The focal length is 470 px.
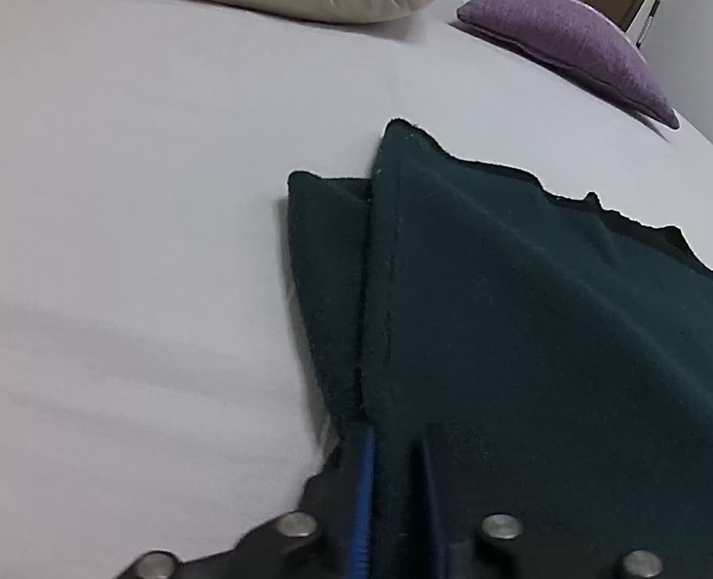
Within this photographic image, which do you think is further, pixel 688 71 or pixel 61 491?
pixel 688 71

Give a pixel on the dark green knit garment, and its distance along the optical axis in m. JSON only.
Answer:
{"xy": [559, 335], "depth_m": 0.171}

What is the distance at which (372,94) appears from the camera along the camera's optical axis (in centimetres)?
34.3

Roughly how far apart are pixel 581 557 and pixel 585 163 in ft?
1.377

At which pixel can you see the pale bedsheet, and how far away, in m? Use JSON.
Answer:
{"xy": [51, 283], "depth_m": 0.150}

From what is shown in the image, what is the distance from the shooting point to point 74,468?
11.1 centimetres

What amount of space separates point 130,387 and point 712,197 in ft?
2.419

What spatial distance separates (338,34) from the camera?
1.434 ft

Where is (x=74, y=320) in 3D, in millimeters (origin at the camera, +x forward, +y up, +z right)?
(143, -9, -100)

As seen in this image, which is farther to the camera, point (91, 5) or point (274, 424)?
point (91, 5)

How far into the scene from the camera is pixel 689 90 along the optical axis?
1757mm

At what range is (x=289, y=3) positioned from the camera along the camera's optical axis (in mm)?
424

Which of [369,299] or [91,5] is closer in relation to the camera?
[369,299]

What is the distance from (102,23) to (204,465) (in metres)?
0.402

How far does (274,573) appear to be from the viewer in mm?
64

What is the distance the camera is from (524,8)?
2.107 ft

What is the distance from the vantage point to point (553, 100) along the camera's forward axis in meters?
0.531

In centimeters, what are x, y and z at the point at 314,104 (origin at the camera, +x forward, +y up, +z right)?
(30.1, 12.6, -3.0)

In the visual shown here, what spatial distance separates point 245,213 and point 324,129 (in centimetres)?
10.4
